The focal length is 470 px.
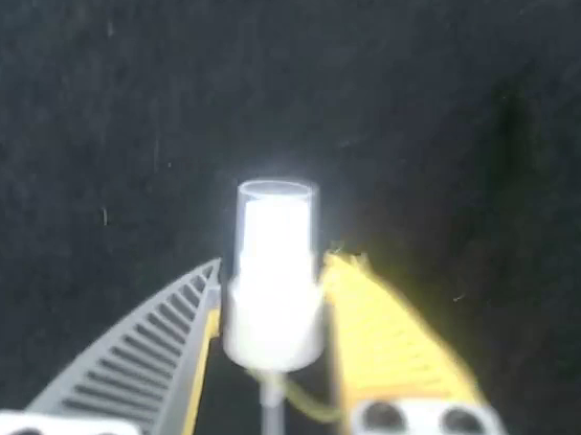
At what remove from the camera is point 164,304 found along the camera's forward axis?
106mm

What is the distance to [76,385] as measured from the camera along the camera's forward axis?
8.6 cm

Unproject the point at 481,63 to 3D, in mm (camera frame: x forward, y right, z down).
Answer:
(106, 42, -34)

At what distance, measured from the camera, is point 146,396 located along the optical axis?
0.280 ft

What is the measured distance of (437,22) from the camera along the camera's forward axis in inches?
4.01

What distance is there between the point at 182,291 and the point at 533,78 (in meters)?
0.09

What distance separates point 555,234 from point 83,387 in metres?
0.11

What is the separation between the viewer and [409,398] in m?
0.08

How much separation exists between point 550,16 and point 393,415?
3.47 inches

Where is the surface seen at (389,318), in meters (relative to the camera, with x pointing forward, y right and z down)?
(0.107, 0.022, 0.022)

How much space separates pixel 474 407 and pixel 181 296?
0.209 ft

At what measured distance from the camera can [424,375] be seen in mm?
90

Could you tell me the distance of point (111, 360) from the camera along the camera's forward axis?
0.09 metres

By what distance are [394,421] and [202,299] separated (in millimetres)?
50

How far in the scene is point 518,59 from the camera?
4.16 inches

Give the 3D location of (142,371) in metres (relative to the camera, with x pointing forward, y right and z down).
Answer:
(0.090, -0.028, 0.029)

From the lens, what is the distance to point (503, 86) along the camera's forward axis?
4.24 inches
